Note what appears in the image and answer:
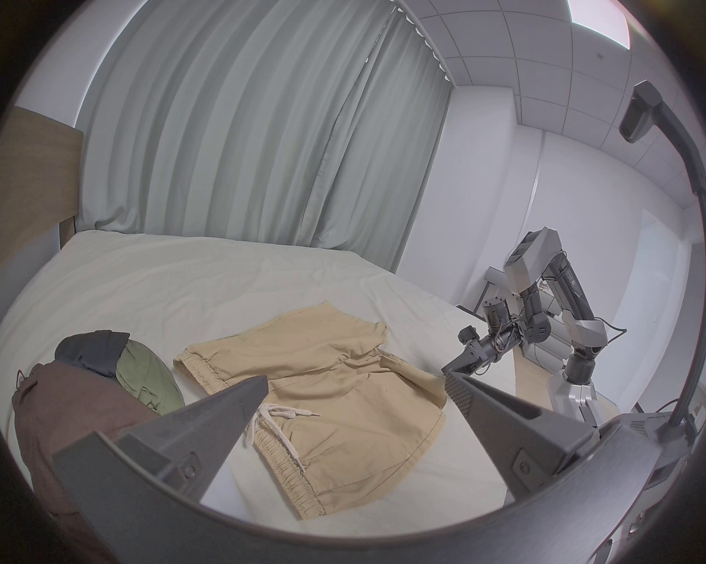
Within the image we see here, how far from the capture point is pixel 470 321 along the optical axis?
952 mm

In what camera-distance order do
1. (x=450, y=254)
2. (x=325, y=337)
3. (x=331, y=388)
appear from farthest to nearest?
(x=450, y=254), (x=325, y=337), (x=331, y=388)

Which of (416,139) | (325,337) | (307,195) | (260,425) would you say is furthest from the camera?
(416,139)

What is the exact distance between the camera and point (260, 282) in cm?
62.2

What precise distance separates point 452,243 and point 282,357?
91.24 inches

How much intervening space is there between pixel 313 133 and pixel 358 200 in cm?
66.4

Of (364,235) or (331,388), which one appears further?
(364,235)

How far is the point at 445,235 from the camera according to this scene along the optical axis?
210.3cm

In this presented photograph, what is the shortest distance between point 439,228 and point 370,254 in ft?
2.983

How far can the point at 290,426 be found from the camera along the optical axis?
0.219m

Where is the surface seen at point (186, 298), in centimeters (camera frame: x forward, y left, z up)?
(39.0, 42.4, -4.0)

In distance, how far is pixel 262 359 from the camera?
0.259 m

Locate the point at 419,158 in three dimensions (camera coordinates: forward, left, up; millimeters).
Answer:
(1769, -714, 1346)

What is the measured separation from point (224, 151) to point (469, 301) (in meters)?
2.784

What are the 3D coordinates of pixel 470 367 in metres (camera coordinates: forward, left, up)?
(0.327, -0.237, -0.172)

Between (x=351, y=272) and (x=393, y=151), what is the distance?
128.3cm

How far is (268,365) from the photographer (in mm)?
255

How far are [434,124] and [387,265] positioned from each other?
5.782 feet

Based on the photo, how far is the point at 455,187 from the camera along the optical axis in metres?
1.931

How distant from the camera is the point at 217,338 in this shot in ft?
1.072

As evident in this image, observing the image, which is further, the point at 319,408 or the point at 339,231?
the point at 339,231

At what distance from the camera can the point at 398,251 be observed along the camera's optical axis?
225.8 centimetres

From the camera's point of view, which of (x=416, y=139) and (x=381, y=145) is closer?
(x=381, y=145)
